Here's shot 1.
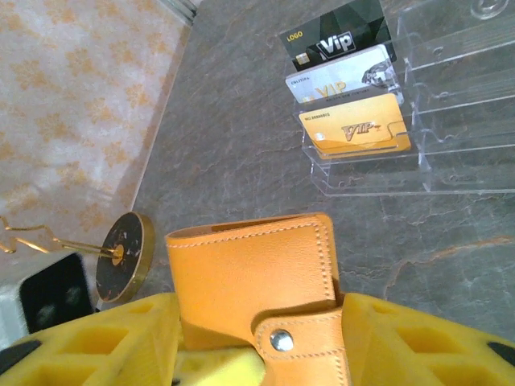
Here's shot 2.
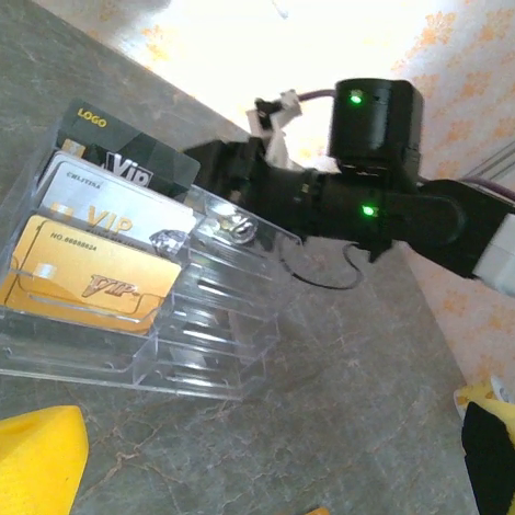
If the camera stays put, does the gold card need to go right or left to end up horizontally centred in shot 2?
right
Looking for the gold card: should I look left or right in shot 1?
right
